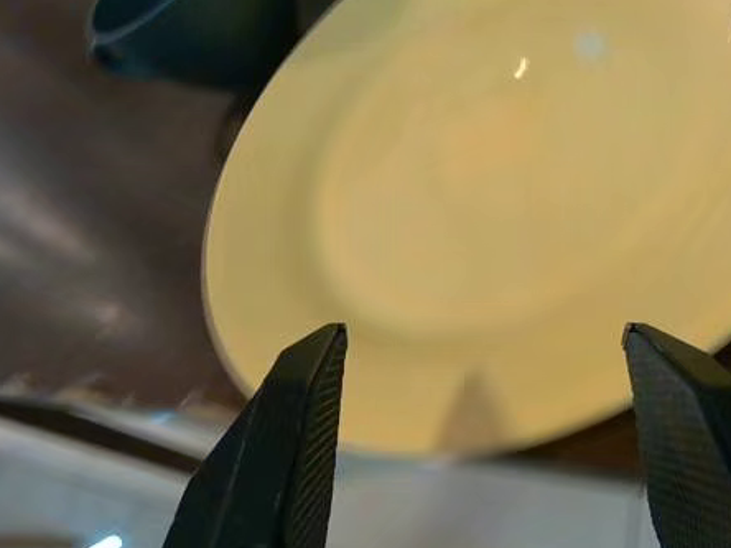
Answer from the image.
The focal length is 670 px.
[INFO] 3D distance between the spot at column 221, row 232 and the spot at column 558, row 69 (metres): 0.125
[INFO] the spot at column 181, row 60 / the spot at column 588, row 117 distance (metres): 0.170
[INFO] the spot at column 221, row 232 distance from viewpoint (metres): 0.235
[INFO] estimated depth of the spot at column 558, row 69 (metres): 0.198
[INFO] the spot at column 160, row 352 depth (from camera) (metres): 0.258
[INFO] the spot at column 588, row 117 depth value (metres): 0.183
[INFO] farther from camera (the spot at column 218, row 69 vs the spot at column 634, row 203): spot at column 218, row 69
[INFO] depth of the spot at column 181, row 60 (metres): 0.274
